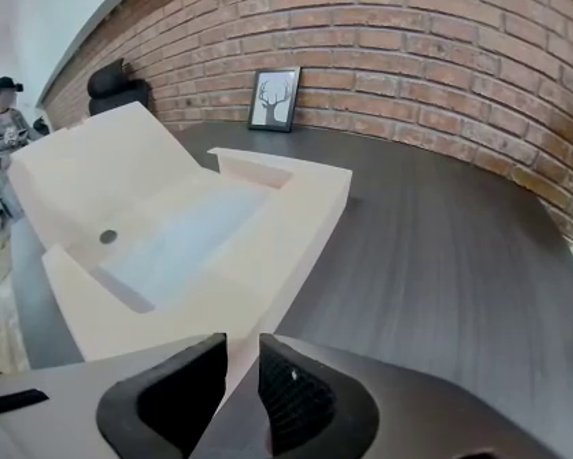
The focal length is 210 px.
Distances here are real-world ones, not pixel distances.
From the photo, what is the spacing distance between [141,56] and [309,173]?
3.676 feet

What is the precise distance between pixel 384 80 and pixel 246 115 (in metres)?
0.465

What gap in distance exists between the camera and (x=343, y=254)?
0.773 feet

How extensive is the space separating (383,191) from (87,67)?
1987mm

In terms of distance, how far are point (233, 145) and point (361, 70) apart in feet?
1.306

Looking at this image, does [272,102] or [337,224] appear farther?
[272,102]

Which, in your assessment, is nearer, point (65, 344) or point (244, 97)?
point (65, 344)

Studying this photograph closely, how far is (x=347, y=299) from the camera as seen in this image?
192 mm

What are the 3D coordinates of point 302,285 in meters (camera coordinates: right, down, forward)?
(0.016, 0.055, 0.201)

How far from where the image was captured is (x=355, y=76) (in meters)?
0.489

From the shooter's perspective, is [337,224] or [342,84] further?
[342,84]

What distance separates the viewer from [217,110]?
0.727 m

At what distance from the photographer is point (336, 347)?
156mm

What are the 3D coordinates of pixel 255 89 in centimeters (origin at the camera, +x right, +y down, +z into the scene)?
(-8.1, -44.6, 58.7)

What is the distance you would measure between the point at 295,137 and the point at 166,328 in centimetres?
55.4

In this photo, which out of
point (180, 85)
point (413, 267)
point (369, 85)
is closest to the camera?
point (413, 267)

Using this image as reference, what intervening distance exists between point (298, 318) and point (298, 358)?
0.100 metres

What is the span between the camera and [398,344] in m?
0.158

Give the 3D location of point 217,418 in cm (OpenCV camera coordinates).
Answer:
(-4.0, 12.9, 10.5)

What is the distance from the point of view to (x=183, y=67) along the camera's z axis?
0.652 metres

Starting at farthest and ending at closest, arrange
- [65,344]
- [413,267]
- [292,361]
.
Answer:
1. [413,267]
2. [65,344]
3. [292,361]

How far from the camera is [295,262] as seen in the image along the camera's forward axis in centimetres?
15.1

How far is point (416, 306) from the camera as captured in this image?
18.6cm
